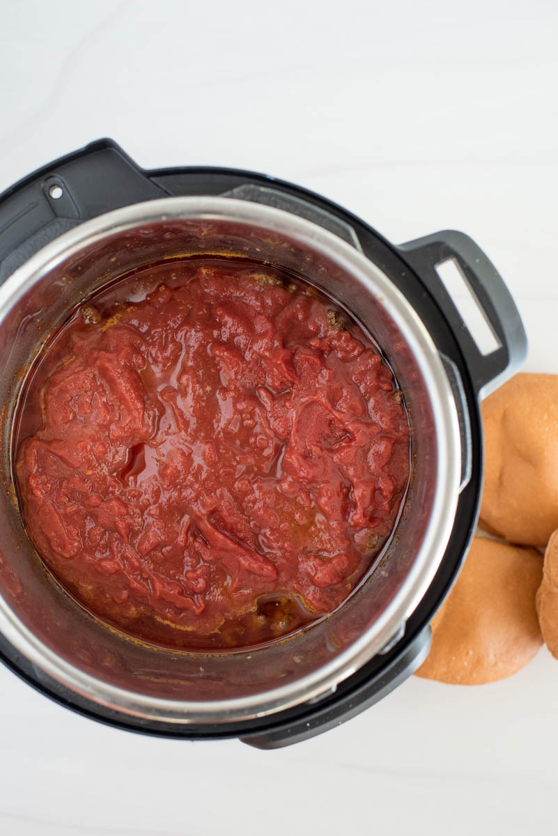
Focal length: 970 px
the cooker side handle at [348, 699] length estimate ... 4.3 inches
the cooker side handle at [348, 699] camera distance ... 20.9 inches
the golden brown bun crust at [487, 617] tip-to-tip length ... 3.8 inches
